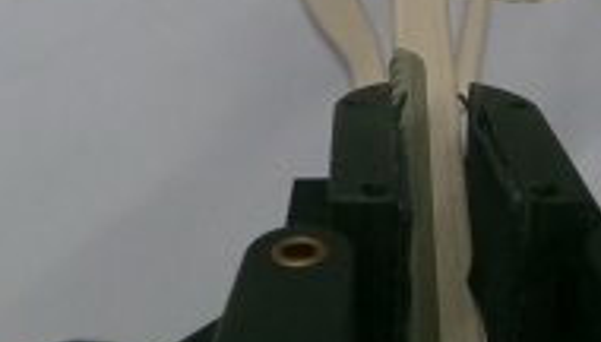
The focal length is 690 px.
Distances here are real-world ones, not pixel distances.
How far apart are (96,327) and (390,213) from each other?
12.7cm

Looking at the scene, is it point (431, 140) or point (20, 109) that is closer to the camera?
point (431, 140)

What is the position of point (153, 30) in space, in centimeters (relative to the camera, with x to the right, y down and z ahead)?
(-4.8, -4.7, 22.8)

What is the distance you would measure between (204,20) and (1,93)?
0.221 ft

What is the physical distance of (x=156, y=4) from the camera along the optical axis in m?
0.234

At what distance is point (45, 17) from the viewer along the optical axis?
0.238m

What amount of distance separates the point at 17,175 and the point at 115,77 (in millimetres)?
41

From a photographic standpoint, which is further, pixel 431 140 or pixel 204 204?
pixel 204 204

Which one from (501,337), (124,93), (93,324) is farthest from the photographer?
(124,93)

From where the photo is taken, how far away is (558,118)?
192 mm

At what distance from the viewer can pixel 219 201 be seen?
19.5 cm

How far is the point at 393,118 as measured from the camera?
92 millimetres

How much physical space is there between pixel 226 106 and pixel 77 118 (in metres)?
0.046

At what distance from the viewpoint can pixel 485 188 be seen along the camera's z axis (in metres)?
0.084

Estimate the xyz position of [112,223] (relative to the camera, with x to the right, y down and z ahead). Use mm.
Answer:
(-51, 14, 197)

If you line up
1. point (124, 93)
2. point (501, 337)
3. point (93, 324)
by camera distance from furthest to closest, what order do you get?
point (124, 93) > point (93, 324) > point (501, 337)

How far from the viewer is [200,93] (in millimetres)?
214

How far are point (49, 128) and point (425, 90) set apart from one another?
0.153 m

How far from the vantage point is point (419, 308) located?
0.084m

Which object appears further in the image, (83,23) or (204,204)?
(83,23)

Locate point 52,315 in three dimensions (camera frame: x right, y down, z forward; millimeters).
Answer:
(-63, 36, 187)

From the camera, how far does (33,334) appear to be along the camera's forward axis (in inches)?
7.30

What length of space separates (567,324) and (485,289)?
10mm
